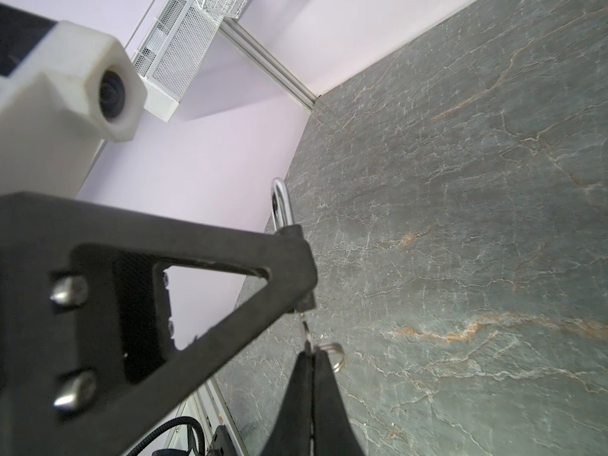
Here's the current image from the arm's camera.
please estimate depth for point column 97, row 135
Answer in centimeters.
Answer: It's about 10.9 centimeters away.
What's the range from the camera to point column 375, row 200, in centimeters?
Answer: Around 38.0 centimeters.
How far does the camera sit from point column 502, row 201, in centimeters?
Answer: It's about 24.2 centimeters away.
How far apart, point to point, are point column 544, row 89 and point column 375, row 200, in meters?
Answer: About 0.210 meters apart.
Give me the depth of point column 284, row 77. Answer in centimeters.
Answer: Close to 71.3 centimeters.
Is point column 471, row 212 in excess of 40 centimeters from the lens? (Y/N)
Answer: N
